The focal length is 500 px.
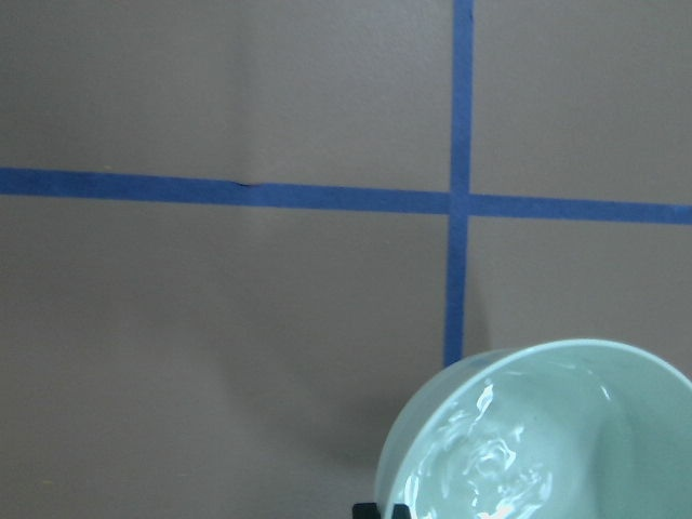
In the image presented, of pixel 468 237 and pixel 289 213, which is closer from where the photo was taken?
pixel 289 213

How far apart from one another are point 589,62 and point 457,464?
19.6 centimetres

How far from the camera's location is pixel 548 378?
21.1cm

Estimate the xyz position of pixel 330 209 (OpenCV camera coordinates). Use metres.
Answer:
(-0.007, -0.023, 0.217)

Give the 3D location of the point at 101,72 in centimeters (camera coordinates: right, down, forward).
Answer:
(-9.3, -7.2, 19.1)

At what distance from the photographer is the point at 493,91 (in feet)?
0.75

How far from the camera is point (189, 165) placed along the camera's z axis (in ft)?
0.66

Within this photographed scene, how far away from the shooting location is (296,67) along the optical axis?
0.682ft

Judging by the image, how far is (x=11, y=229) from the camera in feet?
0.62

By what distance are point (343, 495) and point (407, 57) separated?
0.20 meters

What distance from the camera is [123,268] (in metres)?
0.20

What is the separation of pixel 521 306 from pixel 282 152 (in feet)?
0.44

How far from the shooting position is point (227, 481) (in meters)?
0.22

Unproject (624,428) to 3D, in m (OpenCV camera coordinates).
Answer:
(0.114, 0.069, 0.206)

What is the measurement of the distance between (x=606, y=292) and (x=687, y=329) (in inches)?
2.25

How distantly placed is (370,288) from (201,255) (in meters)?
0.07

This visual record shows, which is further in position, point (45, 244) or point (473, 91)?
point (473, 91)

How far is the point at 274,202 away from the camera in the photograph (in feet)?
0.69

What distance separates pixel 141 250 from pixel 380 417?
0.13 metres

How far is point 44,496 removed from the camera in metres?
0.20
